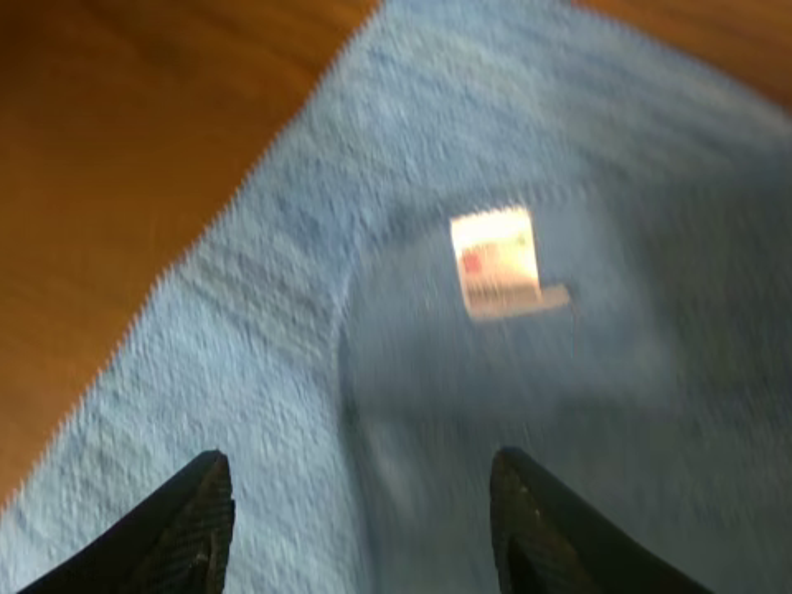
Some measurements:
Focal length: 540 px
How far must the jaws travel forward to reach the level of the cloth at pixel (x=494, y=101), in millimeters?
95
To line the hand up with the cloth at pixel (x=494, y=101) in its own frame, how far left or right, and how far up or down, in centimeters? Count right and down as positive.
(4.0, -5.8)
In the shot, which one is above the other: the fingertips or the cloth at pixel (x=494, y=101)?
the cloth at pixel (x=494, y=101)
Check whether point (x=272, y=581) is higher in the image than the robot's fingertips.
no
